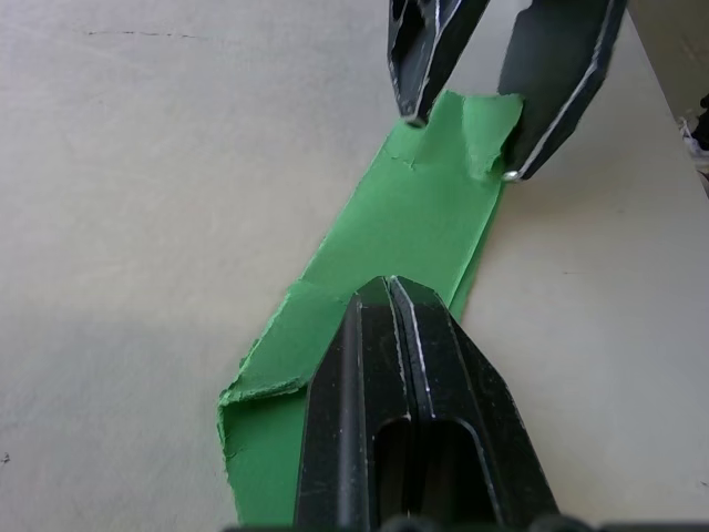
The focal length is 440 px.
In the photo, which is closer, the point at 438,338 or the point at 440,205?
the point at 438,338

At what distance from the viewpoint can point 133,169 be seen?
0.358ft

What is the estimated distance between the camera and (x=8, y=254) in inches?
3.73

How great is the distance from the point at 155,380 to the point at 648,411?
0.106 m

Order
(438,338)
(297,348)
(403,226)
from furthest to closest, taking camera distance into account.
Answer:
(403,226) → (297,348) → (438,338)

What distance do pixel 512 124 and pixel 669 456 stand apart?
0.277 ft

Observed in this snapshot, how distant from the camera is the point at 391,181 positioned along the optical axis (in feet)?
0.391

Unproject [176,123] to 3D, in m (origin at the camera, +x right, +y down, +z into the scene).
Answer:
(-0.048, -0.038, 0.117)

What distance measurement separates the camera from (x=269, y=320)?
95 millimetres

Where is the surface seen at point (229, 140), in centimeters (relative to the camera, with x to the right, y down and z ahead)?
(-3.4, -3.3, 11.7)

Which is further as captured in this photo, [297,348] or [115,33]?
[115,33]

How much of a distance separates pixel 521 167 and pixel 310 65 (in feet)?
0.236

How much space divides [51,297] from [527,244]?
0.370 feet

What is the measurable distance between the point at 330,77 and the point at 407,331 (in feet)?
0.305

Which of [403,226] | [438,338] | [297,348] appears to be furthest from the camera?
[403,226]

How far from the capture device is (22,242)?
96mm

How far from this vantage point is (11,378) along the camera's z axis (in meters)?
0.083

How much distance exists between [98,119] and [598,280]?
138 millimetres

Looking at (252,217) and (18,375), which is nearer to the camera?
(18,375)

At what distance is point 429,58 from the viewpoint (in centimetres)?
10.3

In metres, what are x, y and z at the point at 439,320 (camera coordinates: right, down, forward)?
(0.014, 0.009, 0.074)

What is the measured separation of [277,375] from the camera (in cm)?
8.9

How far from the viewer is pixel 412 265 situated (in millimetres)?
110
